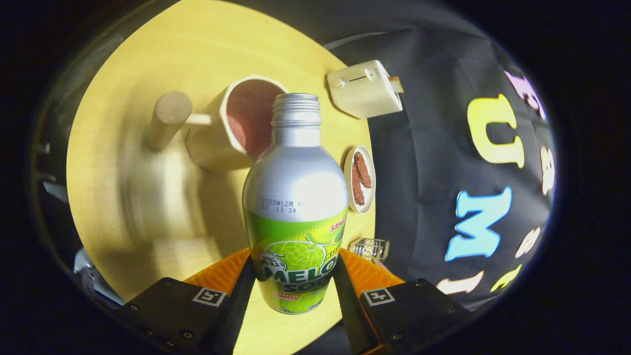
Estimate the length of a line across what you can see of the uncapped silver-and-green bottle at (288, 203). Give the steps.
Actual span ≈ 5.6 cm
Endpoints: (243, 203), (348, 203)
Apparent span = 348 − 243 = 105 px
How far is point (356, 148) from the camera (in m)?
0.472
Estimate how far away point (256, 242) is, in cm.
9.6
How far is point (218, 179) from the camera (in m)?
0.223
